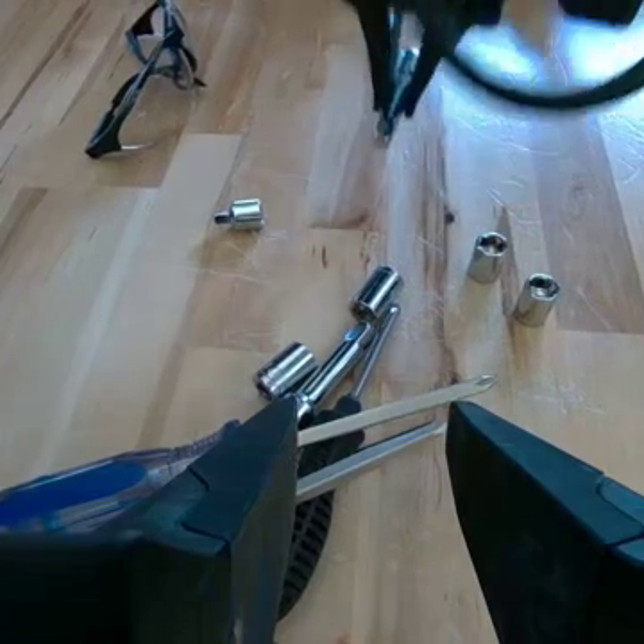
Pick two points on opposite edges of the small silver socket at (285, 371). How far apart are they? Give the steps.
Actual size ≈ 2.8 cm
Edge pixels: (262, 392), (309, 351)
Size in pixels = sqrt((309 - 262)^2 + (392 - 351)^2) = 62 px
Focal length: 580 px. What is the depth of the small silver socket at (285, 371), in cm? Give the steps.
Distance from the camera = focal length * actual size / size in pixels = 580 * 2.8 / 62 = 26.2 cm
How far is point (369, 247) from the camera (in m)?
0.310
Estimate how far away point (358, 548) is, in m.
0.222
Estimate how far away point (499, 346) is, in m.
0.271
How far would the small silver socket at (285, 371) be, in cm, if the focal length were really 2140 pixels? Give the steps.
Distance from the camera = focal length * actual size / size in pixels = 2140 * 2.8 / 62 = 96.6 cm
